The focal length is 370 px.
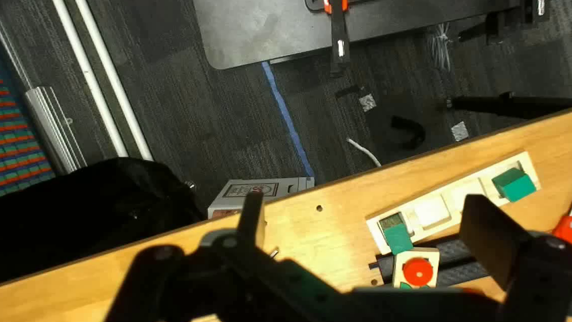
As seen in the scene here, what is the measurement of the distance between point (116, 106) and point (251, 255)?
1.490 metres

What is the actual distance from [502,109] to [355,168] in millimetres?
567

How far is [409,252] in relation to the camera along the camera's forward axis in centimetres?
47.0

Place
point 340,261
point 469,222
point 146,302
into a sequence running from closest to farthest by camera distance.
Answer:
point 146,302 → point 469,222 → point 340,261

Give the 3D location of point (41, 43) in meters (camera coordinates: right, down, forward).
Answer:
(-0.919, -0.444, 1.413)

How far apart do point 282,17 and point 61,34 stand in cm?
115.2

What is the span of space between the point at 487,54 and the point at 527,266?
1396 mm

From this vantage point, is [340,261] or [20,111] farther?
[20,111]

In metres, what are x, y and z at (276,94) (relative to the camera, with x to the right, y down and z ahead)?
(-0.036, -0.247, 1.373)

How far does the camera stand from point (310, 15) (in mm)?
623

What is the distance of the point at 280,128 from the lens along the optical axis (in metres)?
1.400

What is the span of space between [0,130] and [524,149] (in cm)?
143.9

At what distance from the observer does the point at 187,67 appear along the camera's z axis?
54.53 inches

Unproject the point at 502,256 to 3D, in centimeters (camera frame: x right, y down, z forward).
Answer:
(7.6, 3.3, 12.8)

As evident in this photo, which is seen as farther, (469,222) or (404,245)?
(404,245)

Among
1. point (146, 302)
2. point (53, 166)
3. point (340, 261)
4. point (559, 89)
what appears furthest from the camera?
point (53, 166)

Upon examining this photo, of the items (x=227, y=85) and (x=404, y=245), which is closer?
(x=404, y=245)

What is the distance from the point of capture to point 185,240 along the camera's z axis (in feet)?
1.756

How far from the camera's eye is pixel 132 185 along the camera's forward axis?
1.365 m

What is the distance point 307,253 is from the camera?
0.520 meters

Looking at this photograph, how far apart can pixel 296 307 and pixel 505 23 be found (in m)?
0.675

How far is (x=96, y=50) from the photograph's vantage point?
1396mm

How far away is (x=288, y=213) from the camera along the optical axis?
1.676 feet
